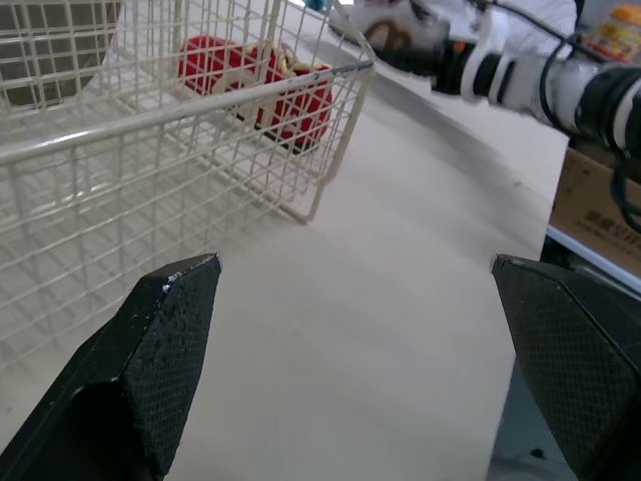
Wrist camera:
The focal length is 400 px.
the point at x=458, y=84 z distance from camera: 17.4 inches
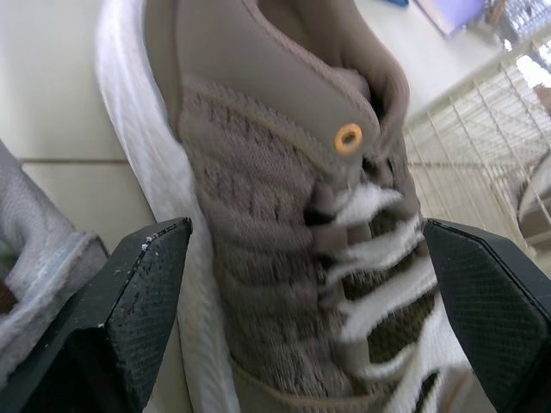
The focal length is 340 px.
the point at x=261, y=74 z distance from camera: 3.6 inches
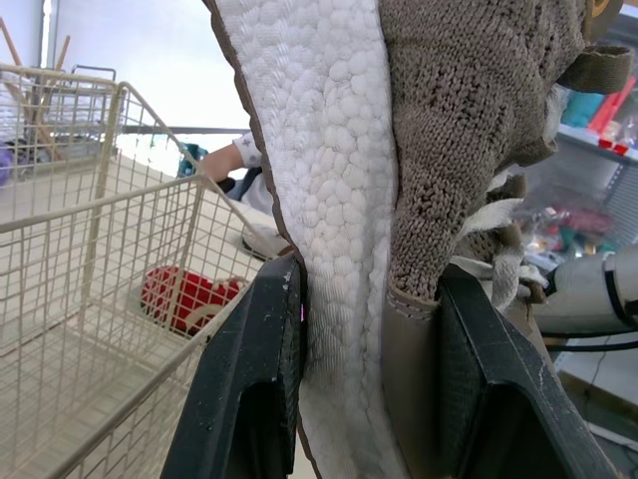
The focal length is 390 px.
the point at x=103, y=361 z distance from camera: 13.2 inches
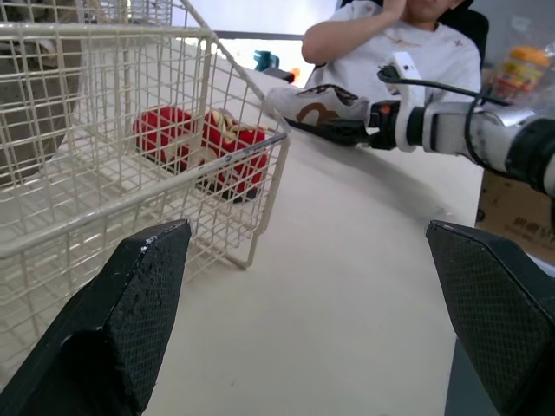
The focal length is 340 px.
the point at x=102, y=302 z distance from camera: 2.3 inches
